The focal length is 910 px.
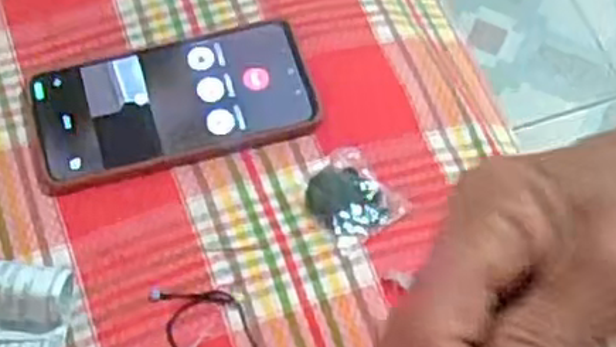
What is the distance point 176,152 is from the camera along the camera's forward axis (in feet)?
1.706

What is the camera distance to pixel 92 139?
0.518 m

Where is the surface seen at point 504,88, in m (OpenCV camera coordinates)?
(0.285, -0.123, 1.347)

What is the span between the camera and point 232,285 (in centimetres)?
48.1

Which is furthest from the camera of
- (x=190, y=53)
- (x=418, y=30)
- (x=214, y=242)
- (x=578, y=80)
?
(x=578, y=80)

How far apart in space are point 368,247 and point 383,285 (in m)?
0.023

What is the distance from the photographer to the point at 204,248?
49.2cm

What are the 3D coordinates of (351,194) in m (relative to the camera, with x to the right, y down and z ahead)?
(0.024, 0.012, 0.515)

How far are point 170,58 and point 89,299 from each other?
155 mm

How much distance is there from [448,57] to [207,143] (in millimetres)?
181

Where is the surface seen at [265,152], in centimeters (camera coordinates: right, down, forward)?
(-2.5, -1.2, 52.6)

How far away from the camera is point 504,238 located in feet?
0.840

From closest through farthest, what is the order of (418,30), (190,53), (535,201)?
1. (535,201)
2. (190,53)
3. (418,30)

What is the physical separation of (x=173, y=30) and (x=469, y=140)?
0.195 m

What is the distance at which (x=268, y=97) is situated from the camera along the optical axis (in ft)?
1.761

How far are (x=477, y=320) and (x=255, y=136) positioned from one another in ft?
0.950

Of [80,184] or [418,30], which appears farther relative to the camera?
[418,30]

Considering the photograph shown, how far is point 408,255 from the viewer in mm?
506

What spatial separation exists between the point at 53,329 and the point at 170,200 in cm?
9.5

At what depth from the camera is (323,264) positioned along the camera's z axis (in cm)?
49.6

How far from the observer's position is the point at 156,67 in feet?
1.777

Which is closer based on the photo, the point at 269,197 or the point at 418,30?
the point at 269,197

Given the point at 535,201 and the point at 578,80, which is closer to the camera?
the point at 535,201
